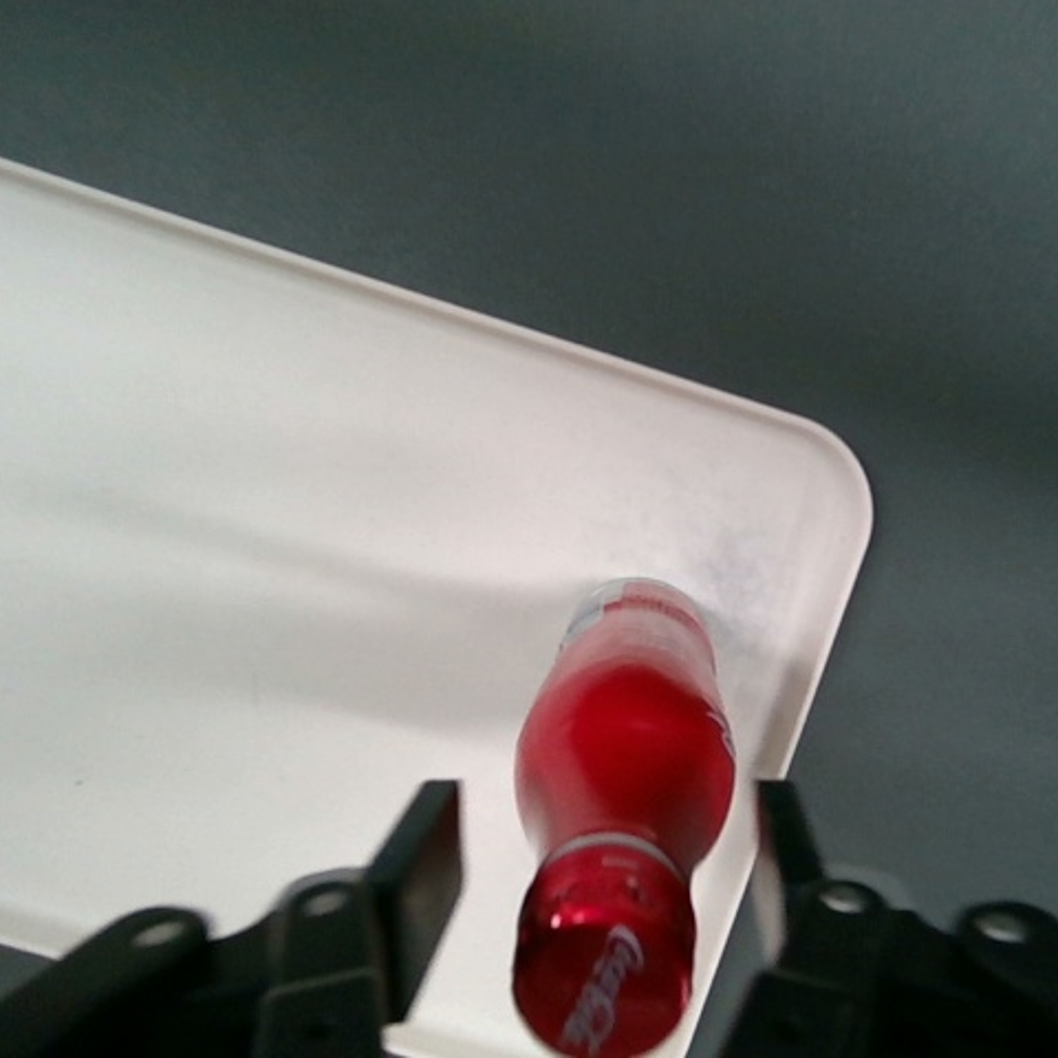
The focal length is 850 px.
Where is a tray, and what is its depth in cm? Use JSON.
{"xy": [278, 512], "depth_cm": 29.7}
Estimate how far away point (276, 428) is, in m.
0.293
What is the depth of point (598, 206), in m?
0.286
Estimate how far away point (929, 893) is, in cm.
31.9
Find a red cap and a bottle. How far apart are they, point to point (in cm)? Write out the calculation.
Red cap: pixel (602, 968), depth ≈ 12.0 cm
Bottle: pixel (627, 765), depth ≈ 16.6 cm
Gap across the image ≈ 1.7 cm
Depth gap = 16.6 - 12.0 = 4.6 cm
Straight-line distance = sqrt(gap across the image^2 + depth gap^2) = sqrt(1.7^2 + 4.6^2) = 4.9 cm
